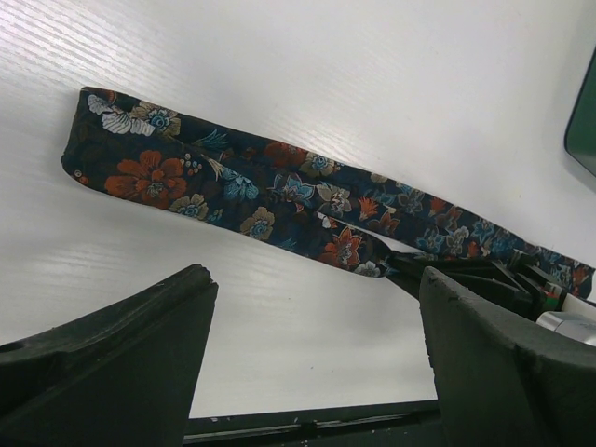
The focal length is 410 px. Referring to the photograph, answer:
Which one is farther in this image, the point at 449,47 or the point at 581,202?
the point at 581,202

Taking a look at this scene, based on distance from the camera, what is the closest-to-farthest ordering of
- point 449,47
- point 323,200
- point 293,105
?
1. point 293,105
2. point 323,200
3. point 449,47

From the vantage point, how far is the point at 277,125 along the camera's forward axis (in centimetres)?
24.5

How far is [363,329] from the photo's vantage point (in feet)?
1.100

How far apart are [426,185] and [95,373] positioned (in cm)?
30.3

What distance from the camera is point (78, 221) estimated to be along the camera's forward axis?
19.9 centimetres

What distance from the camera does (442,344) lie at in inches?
4.49

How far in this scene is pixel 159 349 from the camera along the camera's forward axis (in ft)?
0.345

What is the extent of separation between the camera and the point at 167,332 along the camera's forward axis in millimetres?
110

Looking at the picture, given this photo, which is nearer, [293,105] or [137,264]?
[137,264]

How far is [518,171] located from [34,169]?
1.378ft

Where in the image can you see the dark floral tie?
(235, 187)

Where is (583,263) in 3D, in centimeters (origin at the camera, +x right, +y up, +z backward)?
(44.2, -6.1, -58.9)

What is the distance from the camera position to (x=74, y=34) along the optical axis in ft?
0.590

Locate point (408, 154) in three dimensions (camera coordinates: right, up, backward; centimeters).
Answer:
(8.7, 5.5, -31.4)

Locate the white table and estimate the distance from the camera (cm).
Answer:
(346, 74), 26.3 cm

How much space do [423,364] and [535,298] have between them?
18.3 cm

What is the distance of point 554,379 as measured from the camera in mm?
56

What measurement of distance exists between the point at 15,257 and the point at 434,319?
0.595 ft
